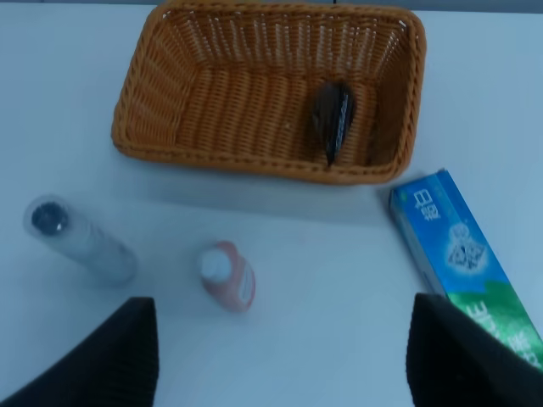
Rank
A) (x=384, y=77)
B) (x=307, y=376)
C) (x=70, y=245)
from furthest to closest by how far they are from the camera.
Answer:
1. (x=384, y=77)
2. (x=307, y=376)
3. (x=70, y=245)

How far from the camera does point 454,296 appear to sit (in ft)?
1.485

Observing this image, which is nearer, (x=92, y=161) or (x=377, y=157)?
(x=377, y=157)

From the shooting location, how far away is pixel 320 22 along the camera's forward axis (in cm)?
53.3

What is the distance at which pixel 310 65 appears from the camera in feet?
1.896

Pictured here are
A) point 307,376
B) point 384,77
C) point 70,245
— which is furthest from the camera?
point 384,77

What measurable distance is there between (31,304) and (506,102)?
0.549m

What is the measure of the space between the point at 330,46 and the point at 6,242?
415 millimetres

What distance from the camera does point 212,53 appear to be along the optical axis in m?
0.602

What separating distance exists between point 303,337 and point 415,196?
0.563 feet

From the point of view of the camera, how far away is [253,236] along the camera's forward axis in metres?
0.544

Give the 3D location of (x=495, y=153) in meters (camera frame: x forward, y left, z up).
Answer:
(0.542, -0.230, 0.052)

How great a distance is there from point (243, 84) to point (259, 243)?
0.192 meters

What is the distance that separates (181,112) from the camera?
23.53 inches

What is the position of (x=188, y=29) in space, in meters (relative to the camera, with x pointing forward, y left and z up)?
(0.579, 0.094, 0.195)

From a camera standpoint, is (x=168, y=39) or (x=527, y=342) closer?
(x=527, y=342)

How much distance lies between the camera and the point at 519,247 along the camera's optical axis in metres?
0.504

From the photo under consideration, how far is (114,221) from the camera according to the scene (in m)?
0.572

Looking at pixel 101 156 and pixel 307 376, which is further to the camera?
pixel 101 156

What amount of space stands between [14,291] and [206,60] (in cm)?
33.2

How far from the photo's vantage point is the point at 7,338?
537 millimetres

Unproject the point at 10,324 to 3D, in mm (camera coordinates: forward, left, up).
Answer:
(542, 273, -125)

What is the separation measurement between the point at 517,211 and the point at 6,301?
53.5cm
